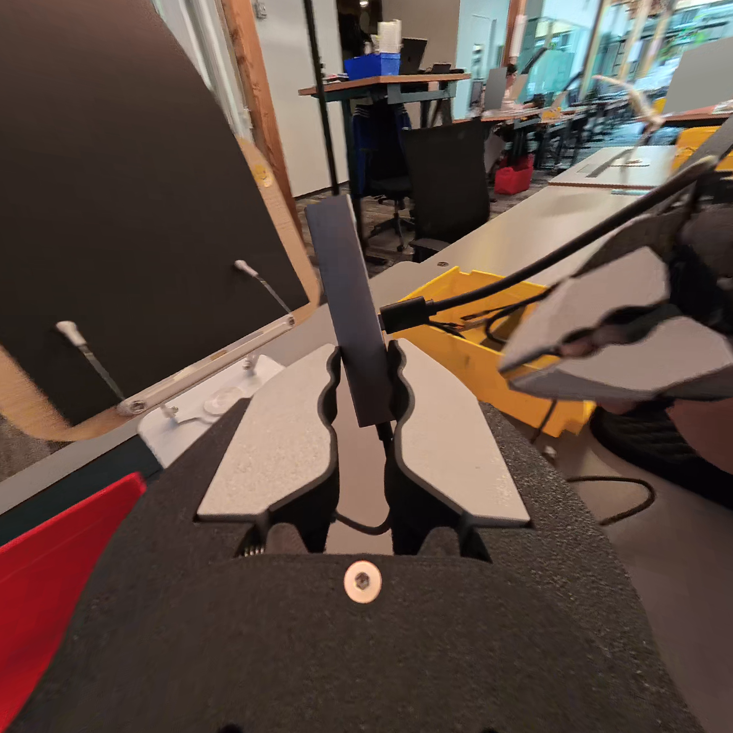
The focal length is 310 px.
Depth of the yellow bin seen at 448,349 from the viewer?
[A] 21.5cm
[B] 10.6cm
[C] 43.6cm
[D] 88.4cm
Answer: C
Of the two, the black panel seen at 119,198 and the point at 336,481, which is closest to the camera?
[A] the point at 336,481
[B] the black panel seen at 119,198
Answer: A
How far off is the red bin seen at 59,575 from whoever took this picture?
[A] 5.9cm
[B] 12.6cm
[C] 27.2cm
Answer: C
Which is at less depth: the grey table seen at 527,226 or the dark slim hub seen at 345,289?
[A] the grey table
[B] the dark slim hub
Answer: B
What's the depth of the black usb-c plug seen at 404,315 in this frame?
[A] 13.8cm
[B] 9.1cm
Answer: A
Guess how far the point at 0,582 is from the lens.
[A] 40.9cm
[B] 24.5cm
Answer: B
